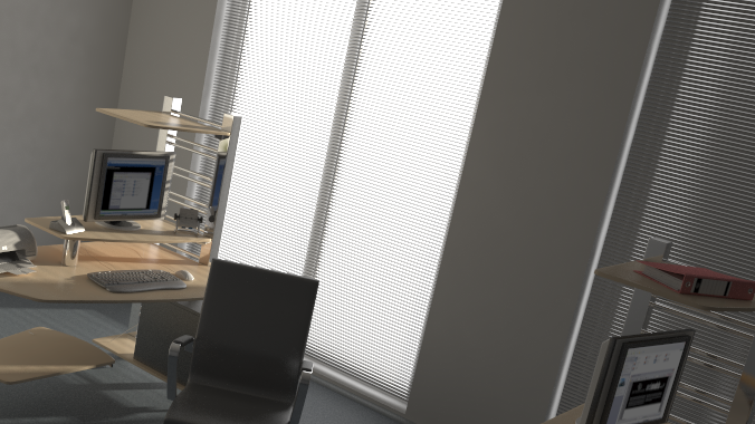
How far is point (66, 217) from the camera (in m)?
4.92
